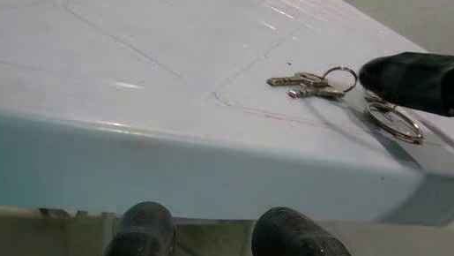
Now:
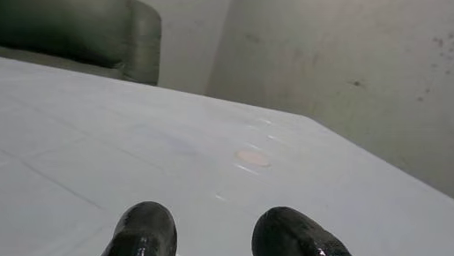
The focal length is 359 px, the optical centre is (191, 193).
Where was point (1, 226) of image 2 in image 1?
out of view
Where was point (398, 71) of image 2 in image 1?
out of view
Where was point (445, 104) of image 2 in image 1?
out of view
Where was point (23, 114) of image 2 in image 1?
out of view
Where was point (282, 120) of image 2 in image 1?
out of view
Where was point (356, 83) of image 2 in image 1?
out of view
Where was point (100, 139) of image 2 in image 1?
out of view
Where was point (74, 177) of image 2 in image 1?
out of view
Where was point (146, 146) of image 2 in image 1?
out of view
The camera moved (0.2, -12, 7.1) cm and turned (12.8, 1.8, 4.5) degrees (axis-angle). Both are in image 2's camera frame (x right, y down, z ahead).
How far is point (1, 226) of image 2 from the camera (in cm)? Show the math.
Match in image 1: out of view, so can't triangulate
Estimated depth ≈ 22.9 cm
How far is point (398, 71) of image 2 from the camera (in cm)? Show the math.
Match in image 1: out of view, so can't triangulate
Estimated depth ≈ 94.9 cm
